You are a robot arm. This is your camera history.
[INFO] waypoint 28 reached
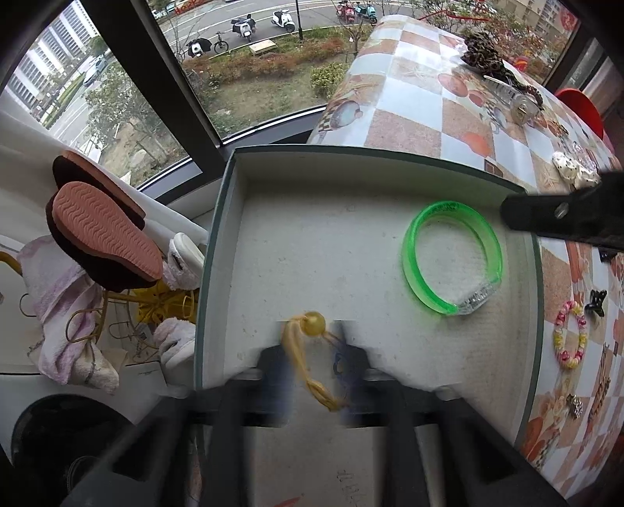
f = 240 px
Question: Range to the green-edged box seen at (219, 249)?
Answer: About 13.0 centimetres

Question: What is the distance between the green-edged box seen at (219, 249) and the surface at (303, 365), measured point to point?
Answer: About 8.1 centimetres

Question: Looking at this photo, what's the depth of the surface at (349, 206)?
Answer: About 15.6 centimetres

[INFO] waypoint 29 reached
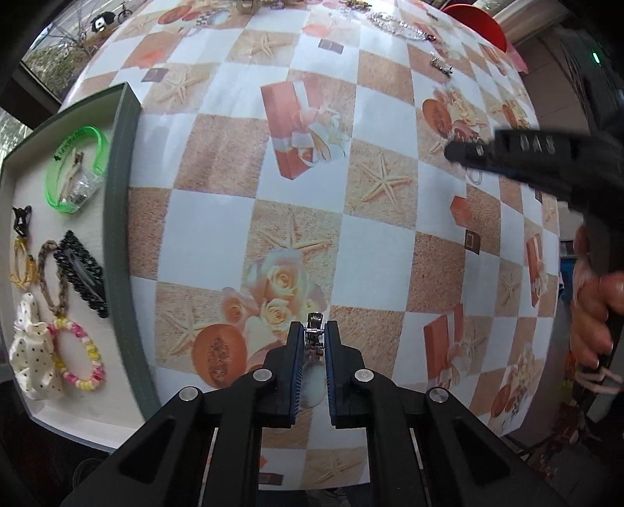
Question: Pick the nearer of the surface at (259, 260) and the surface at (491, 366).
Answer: The surface at (259, 260)

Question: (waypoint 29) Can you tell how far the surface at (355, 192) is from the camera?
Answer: About 17.5 centimetres

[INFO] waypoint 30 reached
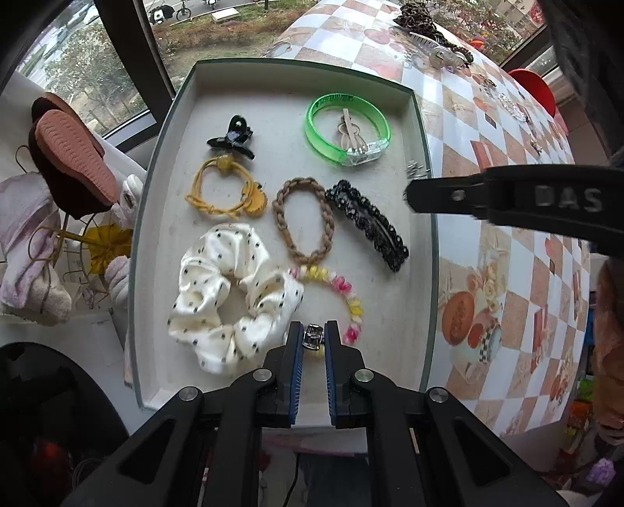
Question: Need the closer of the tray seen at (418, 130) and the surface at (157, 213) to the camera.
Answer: The surface at (157, 213)

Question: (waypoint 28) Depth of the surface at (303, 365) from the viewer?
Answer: About 12.9 centimetres

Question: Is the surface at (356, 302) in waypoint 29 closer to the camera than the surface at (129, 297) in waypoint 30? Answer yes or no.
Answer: No

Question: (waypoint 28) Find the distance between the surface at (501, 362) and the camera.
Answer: About 12.9 centimetres

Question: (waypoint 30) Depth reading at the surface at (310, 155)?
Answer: About 18.2 centimetres

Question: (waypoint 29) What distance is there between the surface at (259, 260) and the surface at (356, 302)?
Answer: About 7.7 centimetres

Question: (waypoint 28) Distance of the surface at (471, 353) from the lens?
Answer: About 13.2 centimetres

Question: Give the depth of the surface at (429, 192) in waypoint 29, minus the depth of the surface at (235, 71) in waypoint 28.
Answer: -99.9 centimetres

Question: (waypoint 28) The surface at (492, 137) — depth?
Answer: About 17.5 centimetres

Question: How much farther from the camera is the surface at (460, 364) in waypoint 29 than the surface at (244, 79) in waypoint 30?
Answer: 3.1 centimetres

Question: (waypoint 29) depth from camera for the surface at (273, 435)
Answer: About 16.2 centimetres

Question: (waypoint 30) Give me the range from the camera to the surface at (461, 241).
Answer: About 20.8 centimetres

